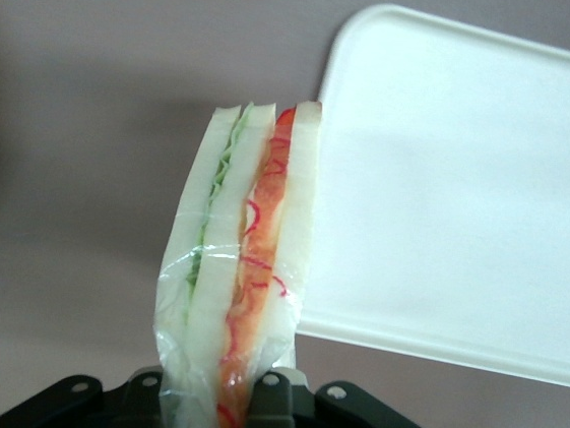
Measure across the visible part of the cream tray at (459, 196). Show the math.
Real span ~ 28.8 cm
Edges: (439, 360), (470, 26)
Span in the image = sqrt((470 - 439)**2 + (360 - 26)**2) = 335 px
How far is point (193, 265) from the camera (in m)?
0.124
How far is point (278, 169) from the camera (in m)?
0.146
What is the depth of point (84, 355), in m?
0.387
